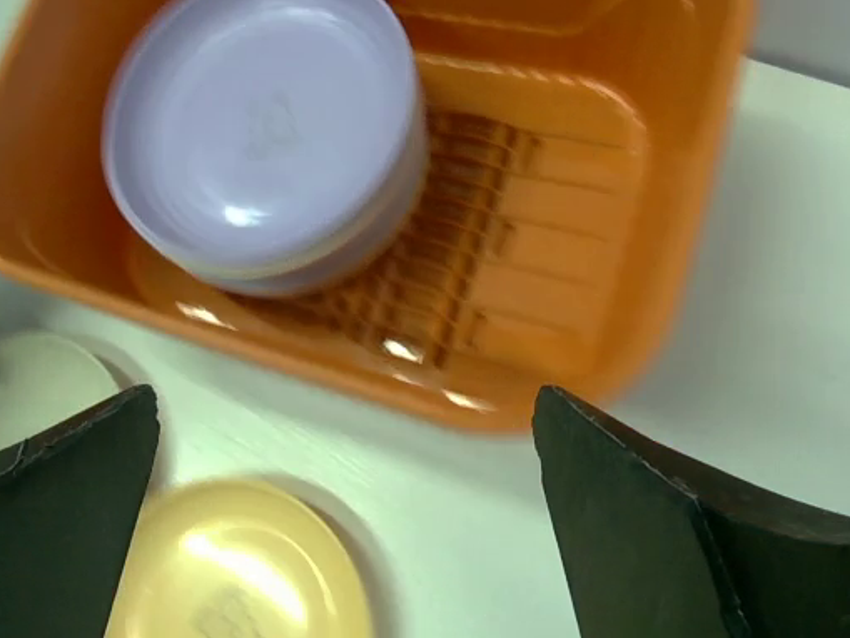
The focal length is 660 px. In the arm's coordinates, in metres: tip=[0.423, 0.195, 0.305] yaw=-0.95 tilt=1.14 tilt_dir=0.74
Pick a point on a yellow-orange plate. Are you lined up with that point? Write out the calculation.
Yellow-orange plate: pixel (234, 603)
Where the gripper would land if lowered straight down: (472, 457)
Gap right in the image ≈ -0.158 m
Gap up in the image ≈ -0.094 m
Image right, in the arm's axes = (cos(yaw), sin(yaw)) = (cos(-0.95), sin(-0.95)) = (0.582, -0.813)
Image up, in the arm's axes = (-sin(yaw), cos(yaw)) = (0.813, 0.582)
Move = gap right × image right + gap up × image up = -0.158 × (0.582, -0.813) + (-0.094) × (0.813, 0.582) = (-0.168, 0.074) m
Goal = tip + move = (0.423, 0.195) + (-0.168, 0.074) = (0.255, 0.269) m
Length of the move = √((-0.168)² + 0.074²) = 0.184 m
Lined up (within 0.02 m)? 0.184 ≥ 0.02, so no
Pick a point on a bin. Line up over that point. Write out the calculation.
Bin: pixel (605, 20)
Where the gripper would land if lowered straight down: (472, 457)
Gap right in the image ≈ 0.093 m
Gap up in the image ≈ 0.236 m
Image right, in the arm's axes = (cos(yaw), sin(yaw)) = (cos(-0.95), sin(-0.95)) = (0.582, -0.813)
Image up, in the arm's axes = (-sin(yaw), cos(yaw)) = (0.813, 0.582)
Move = gap right × image right + gap up × image up = 0.093 × (0.582, -0.813) + 0.236 × (0.813, 0.582) = (0.246, 0.062) m
Goal = tip + move = (0.423, 0.195) + (0.246, 0.062) = (0.669, 0.257) m
Length of the move = √(0.246² + 0.062²) = 0.254 m
Lined up to begin with (within 0.02 m)? 0.254 ≥ 0.02, so no
